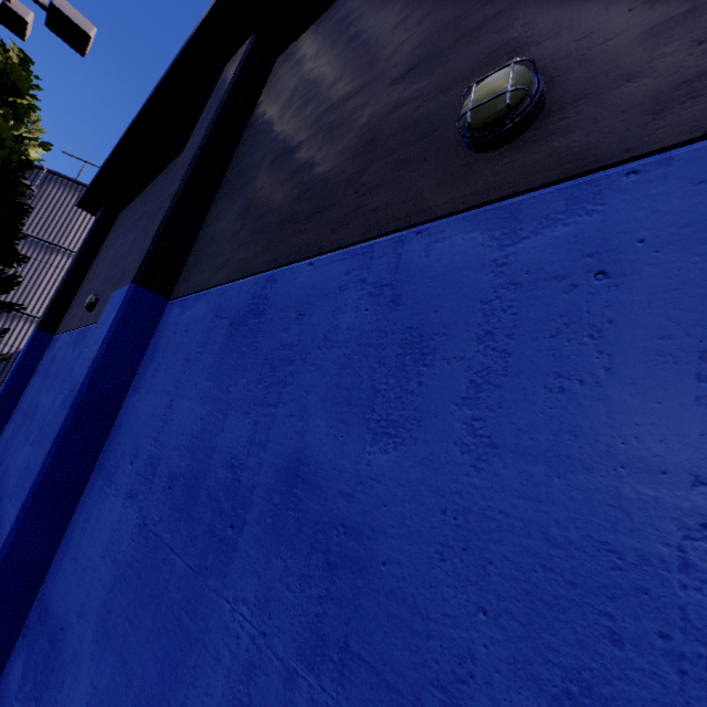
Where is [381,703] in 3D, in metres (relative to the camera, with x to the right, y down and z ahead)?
(0.11, 1.32, 1.33)

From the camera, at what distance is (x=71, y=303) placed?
1214 cm

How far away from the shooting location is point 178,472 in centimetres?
299

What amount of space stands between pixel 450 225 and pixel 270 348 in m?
1.60

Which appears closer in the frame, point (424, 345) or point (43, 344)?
point (424, 345)

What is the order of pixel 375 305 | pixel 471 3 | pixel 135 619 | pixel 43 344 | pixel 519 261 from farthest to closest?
pixel 43 344 > pixel 471 3 > pixel 135 619 > pixel 375 305 > pixel 519 261

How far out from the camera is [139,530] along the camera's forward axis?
9.93ft

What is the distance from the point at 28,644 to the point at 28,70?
1427cm

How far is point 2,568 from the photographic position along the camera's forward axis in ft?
12.3

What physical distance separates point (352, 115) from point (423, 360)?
292cm

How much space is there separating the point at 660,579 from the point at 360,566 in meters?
1.08

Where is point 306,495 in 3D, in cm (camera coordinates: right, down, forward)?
(-26, 79, 197)

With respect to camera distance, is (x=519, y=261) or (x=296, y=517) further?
(x=296, y=517)

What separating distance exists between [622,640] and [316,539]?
1.26m

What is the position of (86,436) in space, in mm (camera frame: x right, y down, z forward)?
(-3246, 1015, 4301)

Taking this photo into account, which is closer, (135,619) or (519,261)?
(519,261)

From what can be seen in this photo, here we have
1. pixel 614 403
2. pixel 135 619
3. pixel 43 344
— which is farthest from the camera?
pixel 43 344

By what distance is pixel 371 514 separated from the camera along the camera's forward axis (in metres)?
1.67

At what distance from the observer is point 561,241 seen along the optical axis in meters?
1.58

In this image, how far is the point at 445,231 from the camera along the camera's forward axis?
6.77 feet

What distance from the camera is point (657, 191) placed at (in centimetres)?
140

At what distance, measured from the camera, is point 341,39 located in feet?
15.0

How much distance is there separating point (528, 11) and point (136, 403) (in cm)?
513
